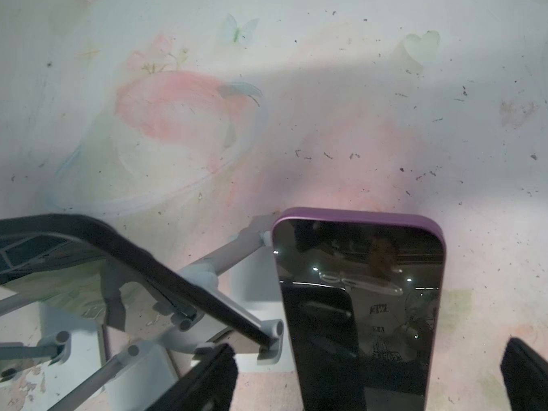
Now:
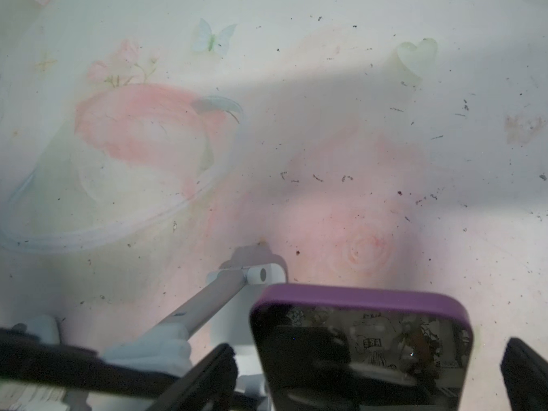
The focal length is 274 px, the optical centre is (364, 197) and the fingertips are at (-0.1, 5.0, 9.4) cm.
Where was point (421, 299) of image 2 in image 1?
[407, 217]
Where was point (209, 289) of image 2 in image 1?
[230, 244]
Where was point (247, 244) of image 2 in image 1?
[264, 213]
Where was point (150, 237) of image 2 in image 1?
[178, 206]
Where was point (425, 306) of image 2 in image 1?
[409, 221]
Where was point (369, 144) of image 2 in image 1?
[375, 125]
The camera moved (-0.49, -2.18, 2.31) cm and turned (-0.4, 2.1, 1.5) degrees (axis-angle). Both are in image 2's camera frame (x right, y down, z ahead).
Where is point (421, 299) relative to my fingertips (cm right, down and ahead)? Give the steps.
Match in image 1: (407, 217)
Lens distortion: small
With the camera's turn undone = (407, 217) rotated by (0.4, -2.1, -1.5) degrees = (397, 214)
Disparity in y = 214 - 299 = -85 px
Pixels from centre = 214 - 197 = 17 px
Depth = (focal length * move down - pixels from centre * move ahead) / disparity = (274 * (-2.18) - 17 * 2.31) / (-85) = (-597.32 - 39.27) / (-85) = -636.59 / (-85) = 7.5 cm
Right of the camera ~ 1.5 cm
Down from the camera ~ 2.6 cm
From the fingertips = (right, down, depth) - fingertips = (1.5, 2.6, 7.5) - (-0.1, 5.0, 9.4) = (1.6, -2.4, -1.9) cm
Would closing now pinch that exact spot? no
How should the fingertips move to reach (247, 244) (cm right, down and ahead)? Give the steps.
Match in image 1: (264, 213)
Lens distortion: small, but non-square pixels can throw off triangulation
Depth by eye ~ 23.2 cm
Right of the camera ~ -9.9 cm
Down from the camera ~ 3.7 cm
From the fingertips = (right, down, depth) - fingertips = (-9.9, 3.7, 23.2) - (-0.1, 5.0, 9.4) = (-9.8, -1.3, 13.8) cm
Would closing now pinch that exact spot? no
